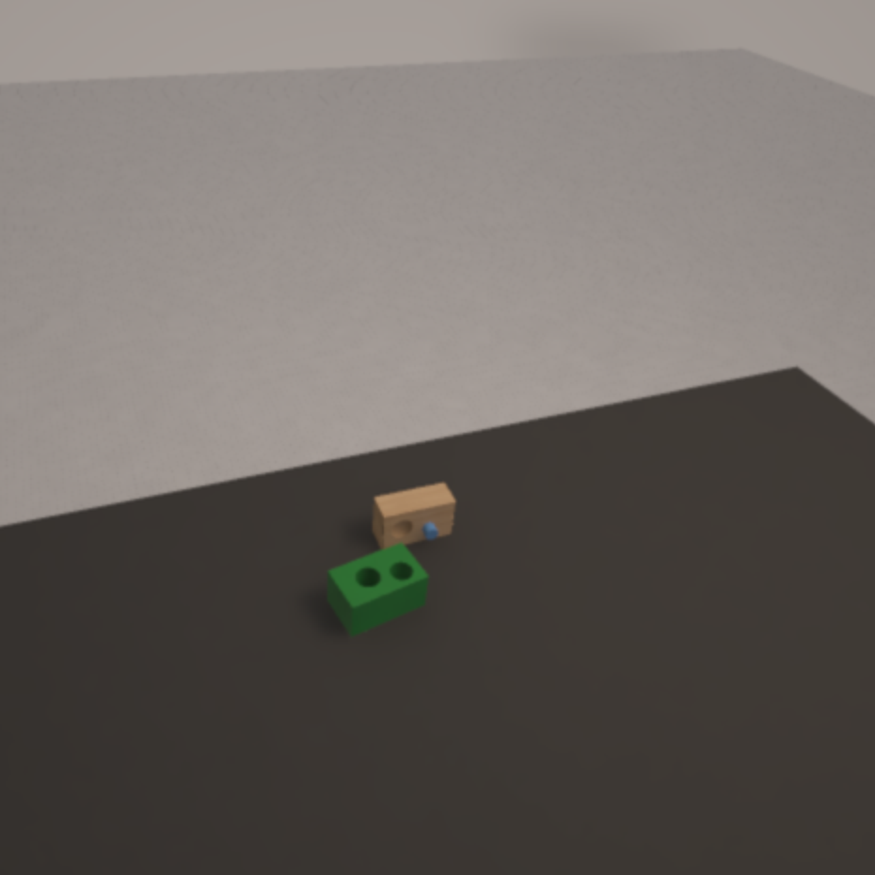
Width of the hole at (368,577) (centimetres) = 2.3
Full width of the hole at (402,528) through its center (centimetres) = 2.3
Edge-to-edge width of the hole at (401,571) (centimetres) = 2.1
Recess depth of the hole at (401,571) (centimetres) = 1.8
